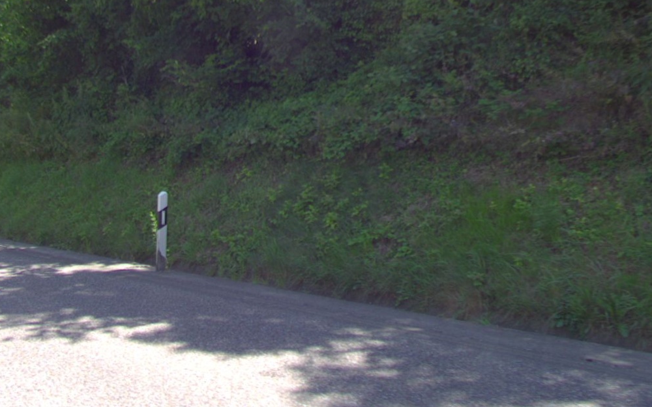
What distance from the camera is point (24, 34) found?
588 inches

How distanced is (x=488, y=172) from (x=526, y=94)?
39.0 inches

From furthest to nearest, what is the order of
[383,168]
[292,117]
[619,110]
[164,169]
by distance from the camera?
[164,169] > [292,117] > [383,168] > [619,110]

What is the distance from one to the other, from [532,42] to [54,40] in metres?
10.7

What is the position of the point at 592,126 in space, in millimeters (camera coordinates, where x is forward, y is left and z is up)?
(7619, -2889, 840)

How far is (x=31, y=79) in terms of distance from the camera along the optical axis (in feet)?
59.0

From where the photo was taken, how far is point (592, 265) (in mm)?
6360

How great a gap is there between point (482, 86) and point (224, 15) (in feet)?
20.8

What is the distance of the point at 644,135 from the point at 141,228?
698cm

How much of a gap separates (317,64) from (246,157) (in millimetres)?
1951

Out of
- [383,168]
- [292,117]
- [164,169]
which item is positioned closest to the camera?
[383,168]

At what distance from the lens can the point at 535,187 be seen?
7.37 m

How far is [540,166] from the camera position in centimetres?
750

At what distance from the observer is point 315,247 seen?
26.3 ft

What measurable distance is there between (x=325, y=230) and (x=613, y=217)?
3090mm

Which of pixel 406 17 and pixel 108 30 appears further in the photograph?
pixel 108 30

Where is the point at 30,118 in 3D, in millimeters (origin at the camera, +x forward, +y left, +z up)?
(14186, 6828, 1889)

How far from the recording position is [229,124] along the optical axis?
10.7 metres

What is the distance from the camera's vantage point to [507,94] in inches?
323

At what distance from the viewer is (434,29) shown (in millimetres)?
9220

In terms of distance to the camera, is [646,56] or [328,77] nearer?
[646,56]

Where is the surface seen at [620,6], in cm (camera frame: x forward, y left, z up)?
(868, -368, 244)
